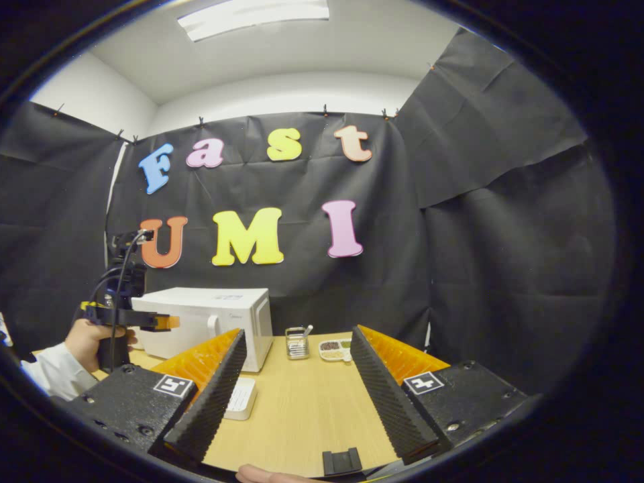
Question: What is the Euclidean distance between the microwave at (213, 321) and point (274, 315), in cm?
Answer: 50.4 centimeters.

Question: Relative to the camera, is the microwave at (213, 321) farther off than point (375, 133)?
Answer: No.

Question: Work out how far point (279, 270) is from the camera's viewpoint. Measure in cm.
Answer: 98.2 centimeters.

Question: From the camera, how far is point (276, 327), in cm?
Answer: 93.2 centimeters.

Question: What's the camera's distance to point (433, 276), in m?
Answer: 0.914 meters.

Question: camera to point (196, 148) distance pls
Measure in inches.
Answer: 39.2 inches.

